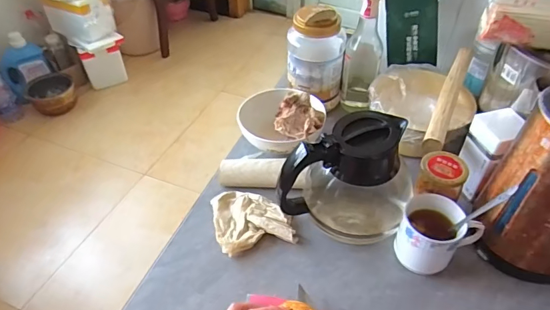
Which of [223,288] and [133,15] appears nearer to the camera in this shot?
[223,288]

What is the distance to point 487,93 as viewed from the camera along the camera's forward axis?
26.34 inches

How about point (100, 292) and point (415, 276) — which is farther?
point (100, 292)

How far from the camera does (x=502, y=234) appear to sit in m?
0.538

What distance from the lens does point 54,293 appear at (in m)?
1.209

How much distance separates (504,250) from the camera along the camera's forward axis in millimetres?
544

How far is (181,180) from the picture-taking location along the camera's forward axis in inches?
59.95

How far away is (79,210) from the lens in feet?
4.775

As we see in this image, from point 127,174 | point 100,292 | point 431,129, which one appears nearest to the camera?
point 431,129

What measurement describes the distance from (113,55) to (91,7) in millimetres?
211

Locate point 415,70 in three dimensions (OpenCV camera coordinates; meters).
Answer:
(0.252, -0.150, 0.746)

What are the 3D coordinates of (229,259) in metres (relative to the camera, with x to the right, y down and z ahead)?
(-0.065, 0.152, 0.596)

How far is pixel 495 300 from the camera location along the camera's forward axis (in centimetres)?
54.8

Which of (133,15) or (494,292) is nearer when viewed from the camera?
(494,292)

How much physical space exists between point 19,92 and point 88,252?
87.8 centimetres

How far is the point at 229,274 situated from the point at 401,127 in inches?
12.20

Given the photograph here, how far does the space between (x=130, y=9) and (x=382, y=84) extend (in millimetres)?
1487

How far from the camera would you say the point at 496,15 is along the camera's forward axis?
551 millimetres

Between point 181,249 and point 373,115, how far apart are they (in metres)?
0.333

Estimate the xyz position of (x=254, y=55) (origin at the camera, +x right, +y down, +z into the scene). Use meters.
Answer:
(-0.100, -0.486, 2.055)

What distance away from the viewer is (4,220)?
4.691 ft

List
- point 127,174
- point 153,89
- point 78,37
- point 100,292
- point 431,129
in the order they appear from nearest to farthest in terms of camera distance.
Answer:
1. point 431,129
2. point 100,292
3. point 127,174
4. point 78,37
5. point 153,89

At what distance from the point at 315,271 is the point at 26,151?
145.0 cm
